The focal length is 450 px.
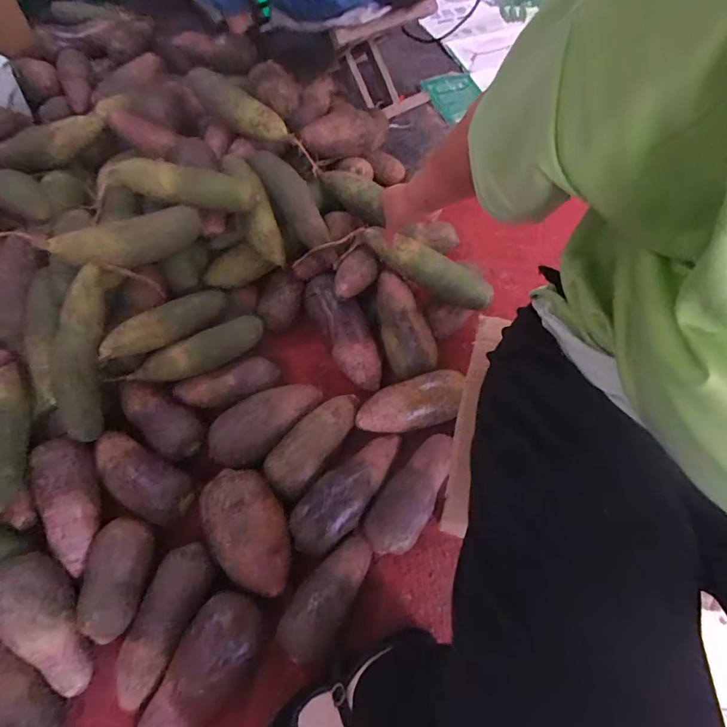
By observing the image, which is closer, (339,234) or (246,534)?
(246,534)

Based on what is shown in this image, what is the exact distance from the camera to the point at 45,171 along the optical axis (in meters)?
0.755

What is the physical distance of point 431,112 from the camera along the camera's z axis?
106.5cm

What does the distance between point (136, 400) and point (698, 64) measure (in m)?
0.651

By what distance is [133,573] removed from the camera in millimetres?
520

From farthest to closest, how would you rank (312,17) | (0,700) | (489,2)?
(489,2) → (312,17) → (0,700)

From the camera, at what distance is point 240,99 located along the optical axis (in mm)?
717

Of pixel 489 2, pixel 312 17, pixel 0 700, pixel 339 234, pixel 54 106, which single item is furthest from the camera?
pixel 489 2

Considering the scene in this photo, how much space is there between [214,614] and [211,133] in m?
0.710

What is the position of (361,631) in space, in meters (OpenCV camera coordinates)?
(-0.002, 0.318, 0.529)

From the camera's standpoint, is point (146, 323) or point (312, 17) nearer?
point (146, 323)

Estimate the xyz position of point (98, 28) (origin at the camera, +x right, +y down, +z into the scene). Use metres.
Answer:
(-0.581, -0.735, 0.978)

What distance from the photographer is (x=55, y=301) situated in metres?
0.590

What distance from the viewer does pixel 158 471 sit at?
22.83 inches

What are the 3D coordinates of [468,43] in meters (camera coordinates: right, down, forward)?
(0.280, -0.854, 1.189)

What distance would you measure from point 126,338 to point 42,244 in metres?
0.155

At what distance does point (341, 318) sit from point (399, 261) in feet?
0.401

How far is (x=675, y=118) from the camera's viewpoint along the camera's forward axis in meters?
0.149

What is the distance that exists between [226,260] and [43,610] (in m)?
0.505

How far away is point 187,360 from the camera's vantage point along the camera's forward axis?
62.9cm

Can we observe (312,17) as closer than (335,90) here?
Yes

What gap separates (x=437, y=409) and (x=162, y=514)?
0.386m

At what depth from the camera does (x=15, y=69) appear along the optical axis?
90.7cm
